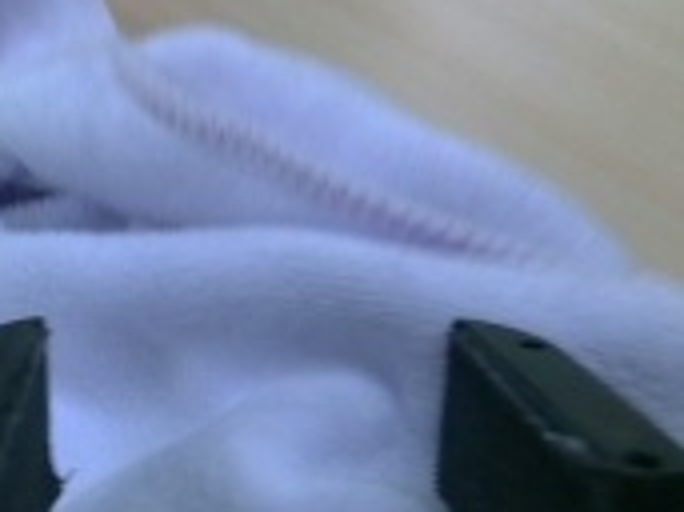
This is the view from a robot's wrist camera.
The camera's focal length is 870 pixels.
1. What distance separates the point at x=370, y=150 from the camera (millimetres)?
186 mm.
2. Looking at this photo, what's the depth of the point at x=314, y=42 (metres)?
0.267 m.
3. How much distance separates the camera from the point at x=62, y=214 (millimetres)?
190 mm.
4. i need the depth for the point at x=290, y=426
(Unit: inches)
5.5 in.
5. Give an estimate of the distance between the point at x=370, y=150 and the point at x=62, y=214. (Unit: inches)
2.7 in.
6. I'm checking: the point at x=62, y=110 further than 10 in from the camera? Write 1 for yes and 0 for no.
0
